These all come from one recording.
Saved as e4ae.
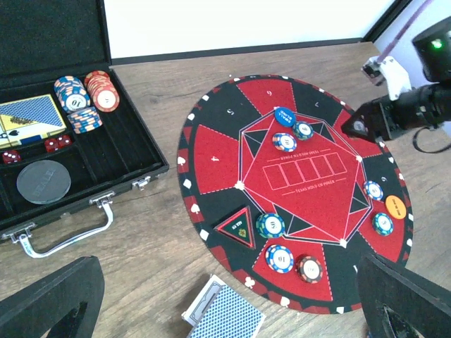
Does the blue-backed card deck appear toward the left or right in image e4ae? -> left
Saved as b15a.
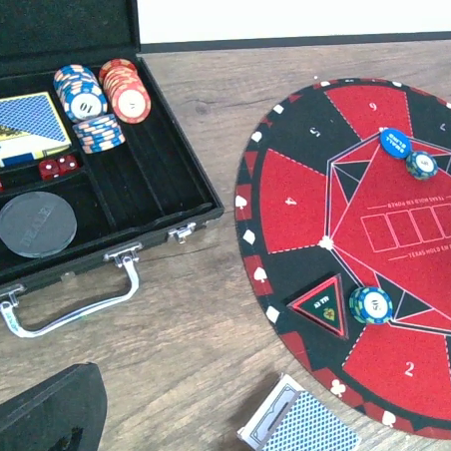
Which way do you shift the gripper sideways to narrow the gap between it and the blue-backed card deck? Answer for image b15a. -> right
